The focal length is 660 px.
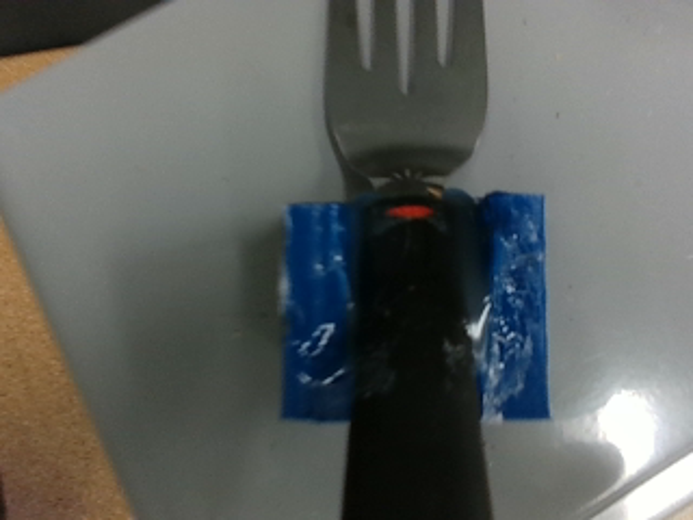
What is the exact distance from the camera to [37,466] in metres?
0.40

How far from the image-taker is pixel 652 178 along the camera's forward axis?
0.17 meters

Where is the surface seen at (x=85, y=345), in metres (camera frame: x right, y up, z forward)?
(-0.069, -0.022, 0.170)

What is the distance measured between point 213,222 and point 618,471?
4.58 inches

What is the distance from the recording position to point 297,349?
0.397ft

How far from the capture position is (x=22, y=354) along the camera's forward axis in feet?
1.38

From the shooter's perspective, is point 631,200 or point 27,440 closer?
point 631,200

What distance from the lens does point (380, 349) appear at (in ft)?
0.37

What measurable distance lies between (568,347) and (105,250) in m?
0.12

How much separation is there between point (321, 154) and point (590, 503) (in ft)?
0.35

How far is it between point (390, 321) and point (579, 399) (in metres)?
0.07

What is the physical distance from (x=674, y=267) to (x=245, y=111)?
11.8 centimetres

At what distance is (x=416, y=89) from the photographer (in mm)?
178

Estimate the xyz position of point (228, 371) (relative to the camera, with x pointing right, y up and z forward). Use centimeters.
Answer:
(-3.2, -2.8, 16.5)

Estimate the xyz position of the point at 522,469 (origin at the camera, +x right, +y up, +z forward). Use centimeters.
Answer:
(3.9, -4.9, 15.5)

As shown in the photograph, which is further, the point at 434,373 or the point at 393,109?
the point at 393,109

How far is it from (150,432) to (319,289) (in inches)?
2.78

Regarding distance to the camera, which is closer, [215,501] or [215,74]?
[215,501]

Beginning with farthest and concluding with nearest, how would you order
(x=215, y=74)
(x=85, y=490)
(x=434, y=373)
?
(x=85, y=490) → (x=215, y=74) → (x=434, y=373)

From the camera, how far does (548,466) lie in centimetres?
15.5

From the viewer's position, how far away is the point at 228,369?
0.541ft

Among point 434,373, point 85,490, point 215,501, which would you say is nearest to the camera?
point 434,373

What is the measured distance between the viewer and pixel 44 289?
0.17 meters
